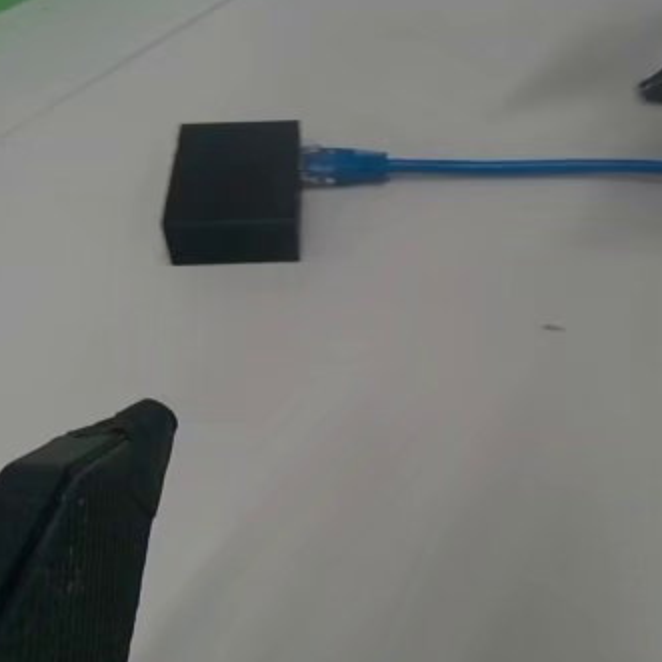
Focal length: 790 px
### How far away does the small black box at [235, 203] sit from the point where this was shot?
About 0.255 metres.

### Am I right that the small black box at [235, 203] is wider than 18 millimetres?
Yes.

